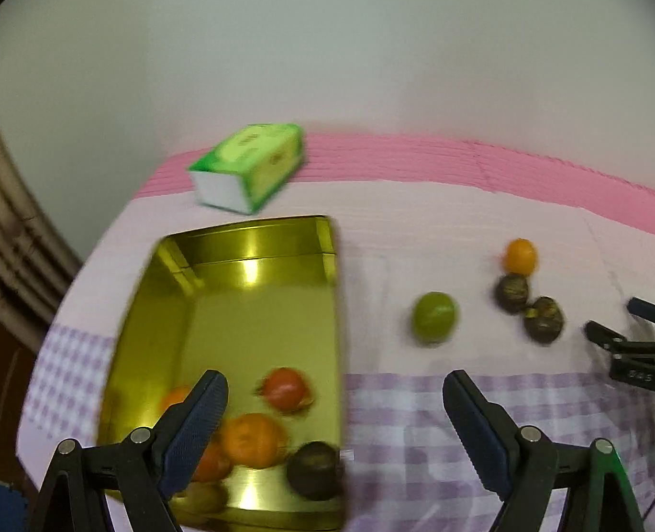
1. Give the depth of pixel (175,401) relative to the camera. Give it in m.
0.164 m
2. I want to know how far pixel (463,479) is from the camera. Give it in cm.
14.2 cm
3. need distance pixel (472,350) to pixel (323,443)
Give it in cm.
13.3 cm
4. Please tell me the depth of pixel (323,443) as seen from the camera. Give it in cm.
15.8 cm
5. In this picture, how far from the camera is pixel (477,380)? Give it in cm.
18.8 cm
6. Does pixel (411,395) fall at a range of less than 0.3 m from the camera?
Yes
